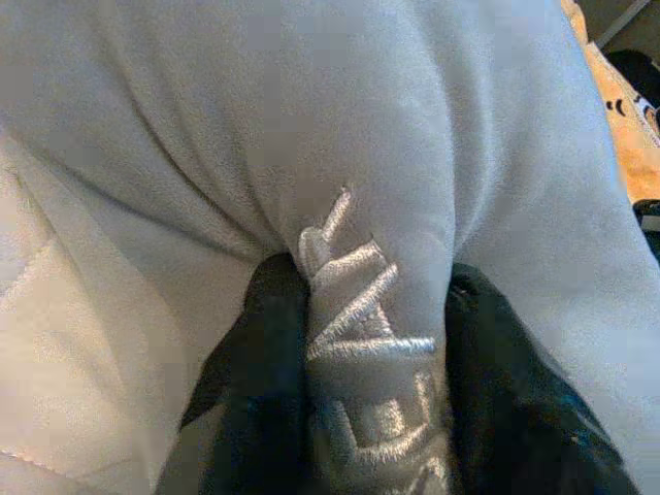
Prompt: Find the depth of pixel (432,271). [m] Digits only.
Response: 0.068

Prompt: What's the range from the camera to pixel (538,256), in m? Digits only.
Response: 0.097

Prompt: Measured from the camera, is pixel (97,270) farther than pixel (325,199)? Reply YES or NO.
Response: YES.

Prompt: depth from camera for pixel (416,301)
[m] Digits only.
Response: 0.066

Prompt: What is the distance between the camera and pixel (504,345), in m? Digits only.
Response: 0.062

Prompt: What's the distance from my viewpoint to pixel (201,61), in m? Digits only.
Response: 0.079

